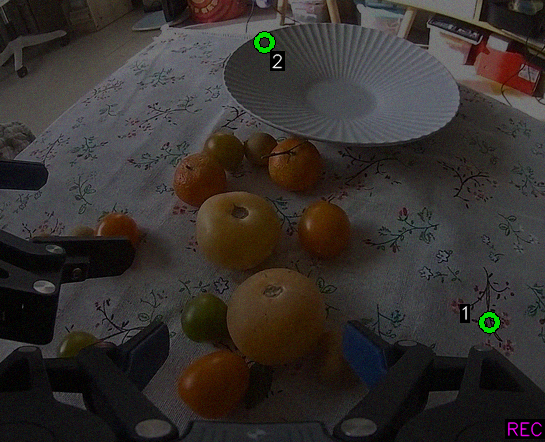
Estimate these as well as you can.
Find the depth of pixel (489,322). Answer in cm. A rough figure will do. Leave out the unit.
17

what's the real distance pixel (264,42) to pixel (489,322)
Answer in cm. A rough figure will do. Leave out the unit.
31

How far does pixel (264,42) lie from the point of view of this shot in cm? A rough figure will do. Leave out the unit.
31

